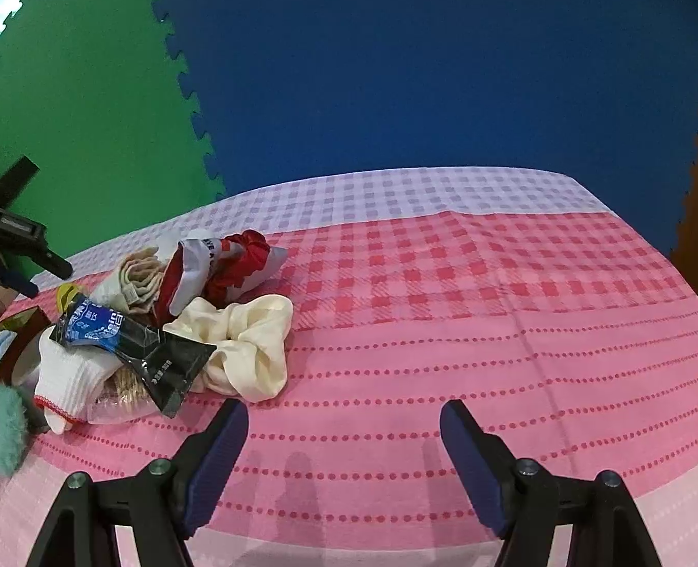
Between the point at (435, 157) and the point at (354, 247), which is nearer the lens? The point at (354, 247) and the point at (435, 157) differ in depth, and the closer of them is the point at (354, 247).
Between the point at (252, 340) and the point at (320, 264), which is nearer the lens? The point at (320, 264) and the point at (252, 340) differ in depth, and the closer of them is the point at (252, 340).
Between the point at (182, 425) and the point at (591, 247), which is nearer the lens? The point at (591, 247) and the point at (182, 425) differ in depth, and the closer of them is the point at (182, 425).
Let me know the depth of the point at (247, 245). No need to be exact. The depth at the point at (247, 245) is 21 centimeters.
